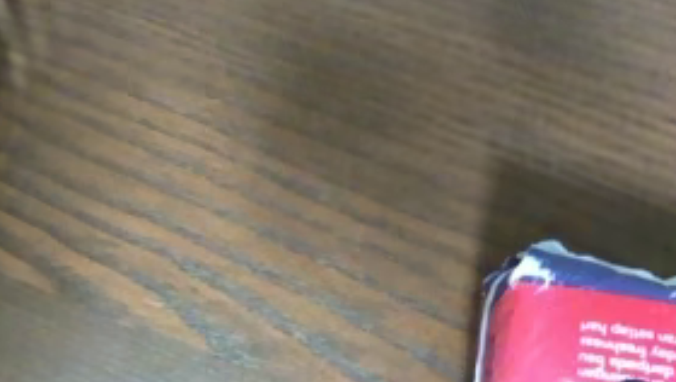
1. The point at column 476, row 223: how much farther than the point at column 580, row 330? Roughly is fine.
around 61 mm
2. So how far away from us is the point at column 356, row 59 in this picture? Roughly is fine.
around 299 mm
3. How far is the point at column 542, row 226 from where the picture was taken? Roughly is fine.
around 290 mm
